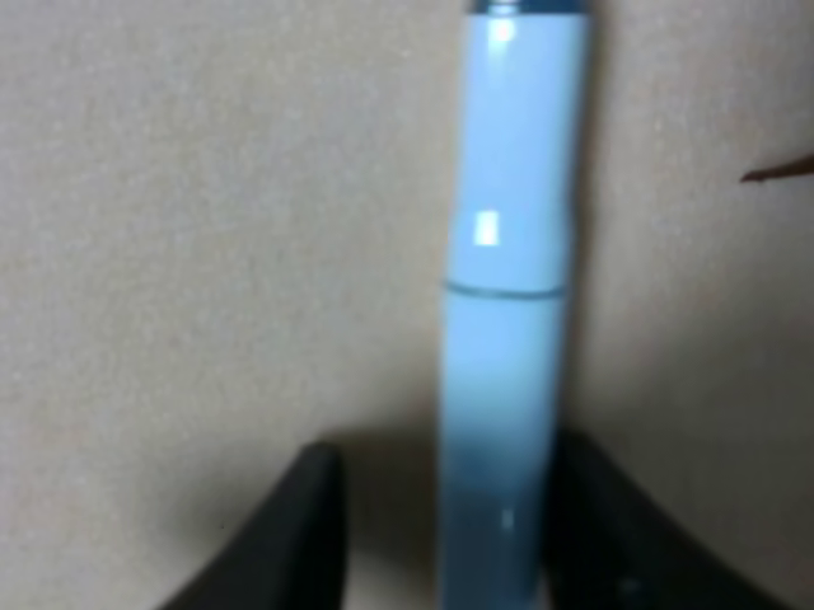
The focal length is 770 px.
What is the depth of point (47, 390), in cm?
12.4
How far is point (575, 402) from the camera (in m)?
0.12
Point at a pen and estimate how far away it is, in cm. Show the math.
Location: (509, 305)
Edge pixels: (441, 298), (567, 309)
Span in the image = √((567 − 441)² + (309 − 298)²) = 126 px
Physical span ≈ 1.7 cm
Distance = focal length × physical span ÷ span in the image = 770 × 1.7 ÷ 126 = 10.4 cm
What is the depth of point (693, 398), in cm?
11.8
